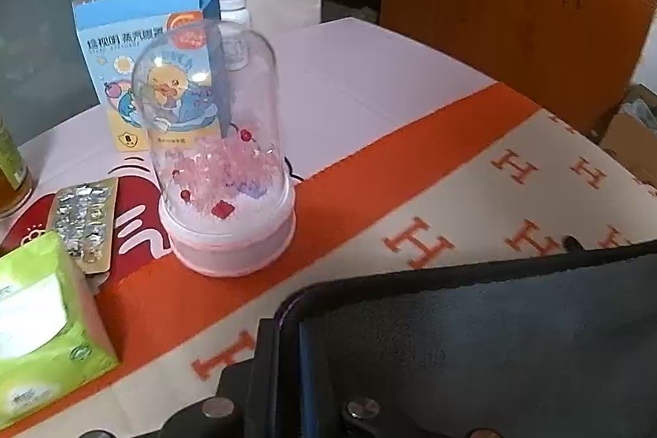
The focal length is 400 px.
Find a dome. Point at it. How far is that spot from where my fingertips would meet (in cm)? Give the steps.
Where the fingertips would meet: at (279, 334), depth ≈ 13.1 cm
Dome: at (216, 144), depth ≈ 23.3 cm
Ahead = object depth - fingertip depth = 23.3 - 13.1 = 10.2 cm
Right of the fingertips ≈ -3.8 cm
Down from the fingertips ≈ -8.7 cm
Straight-line distance = √(ahead² + right² + down²) = √(10.2² + (-3.8)² + (-8.7)²) = 13.9 cm
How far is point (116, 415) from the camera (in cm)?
22.8
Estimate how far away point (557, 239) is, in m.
0.31
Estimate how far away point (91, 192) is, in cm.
36.1
